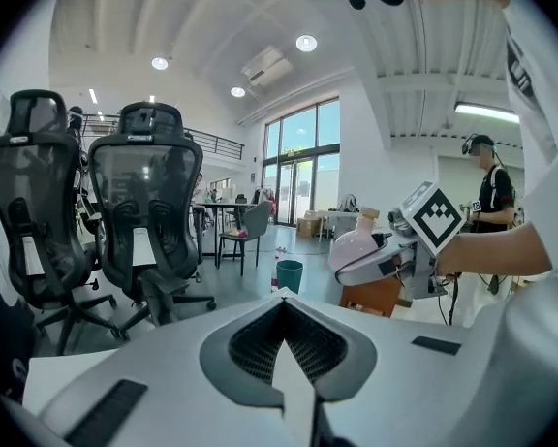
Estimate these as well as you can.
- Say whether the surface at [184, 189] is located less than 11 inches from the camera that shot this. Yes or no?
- no
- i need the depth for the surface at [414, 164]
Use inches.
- 91.1 inches
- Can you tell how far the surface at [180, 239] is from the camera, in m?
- 0.644 meters
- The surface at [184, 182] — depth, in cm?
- 57.3 centimeters
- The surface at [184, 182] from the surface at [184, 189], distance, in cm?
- 3.0 centimeters
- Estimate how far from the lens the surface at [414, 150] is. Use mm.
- 2265 millimeters
